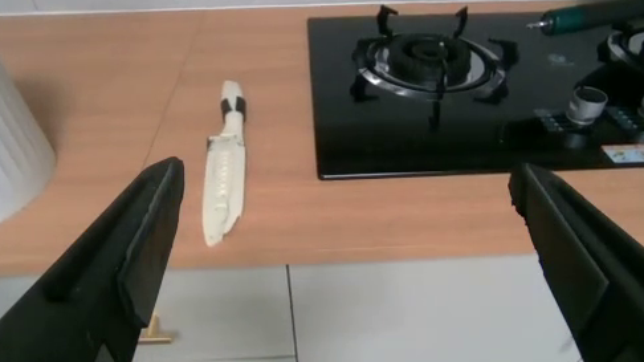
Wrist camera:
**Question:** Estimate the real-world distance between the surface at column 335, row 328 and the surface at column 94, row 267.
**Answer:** They're about 475 millimeters apart.

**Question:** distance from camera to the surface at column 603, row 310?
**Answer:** 91 millimeters from the camera.

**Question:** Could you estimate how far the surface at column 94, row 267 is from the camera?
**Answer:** About 91 millimeters from the camera.

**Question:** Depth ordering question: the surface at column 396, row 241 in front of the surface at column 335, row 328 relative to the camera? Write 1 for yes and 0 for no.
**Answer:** 1

